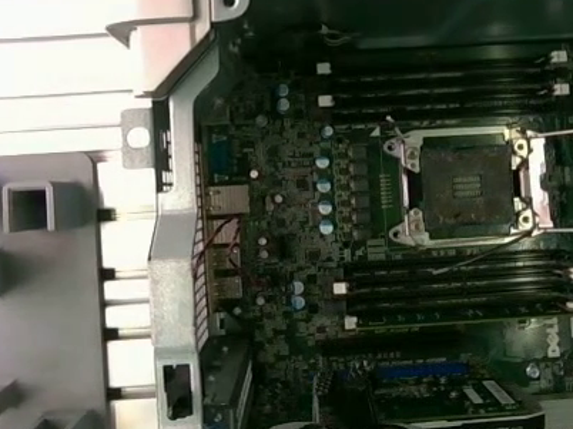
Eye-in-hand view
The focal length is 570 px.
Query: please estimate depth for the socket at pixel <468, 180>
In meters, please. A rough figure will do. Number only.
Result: 0.36
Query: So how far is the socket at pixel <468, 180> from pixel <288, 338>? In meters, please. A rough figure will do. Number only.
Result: 0.15
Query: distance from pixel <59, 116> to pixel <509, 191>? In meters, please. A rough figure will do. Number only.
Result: 0.30
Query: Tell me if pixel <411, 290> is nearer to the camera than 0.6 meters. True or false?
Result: true
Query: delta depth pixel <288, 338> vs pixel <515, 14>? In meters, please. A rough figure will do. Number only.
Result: 0.08
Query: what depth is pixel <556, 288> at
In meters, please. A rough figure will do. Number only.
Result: 0.35
